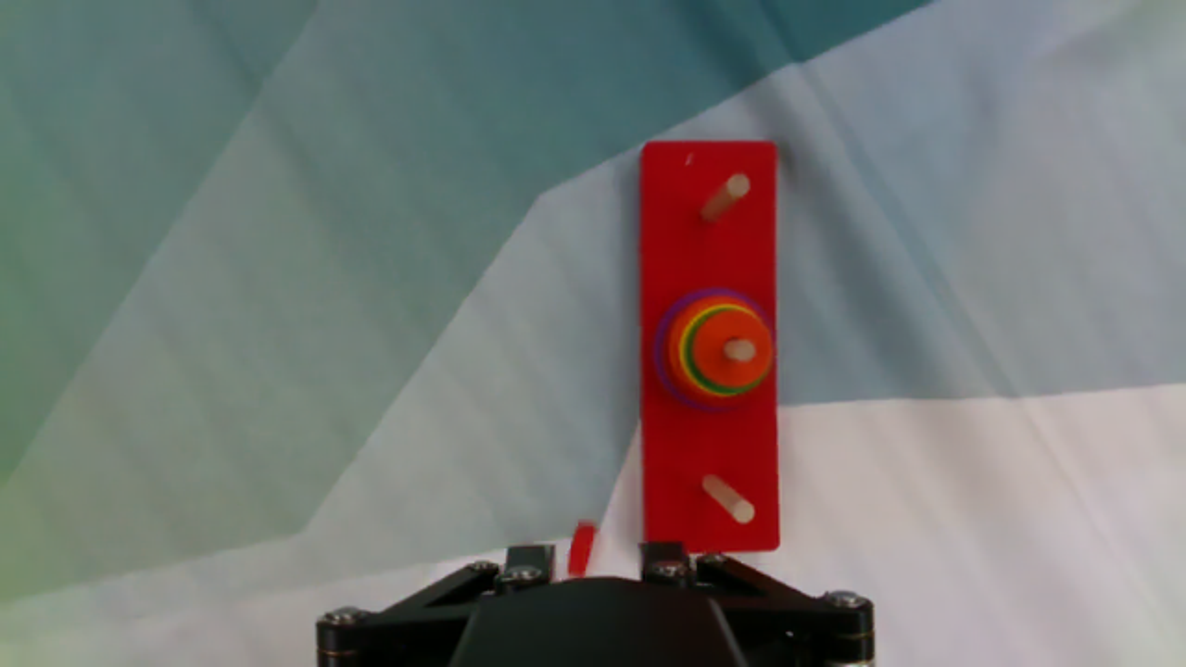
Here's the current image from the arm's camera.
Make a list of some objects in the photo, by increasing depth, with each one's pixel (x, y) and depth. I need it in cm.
1. colorful stacking ring: [714, 349]; 32.3 cm
2. red wooden peg board: [681, 254]; 35.9 cm
3. small red plastic piece: [584, 536]; 36.2 cm

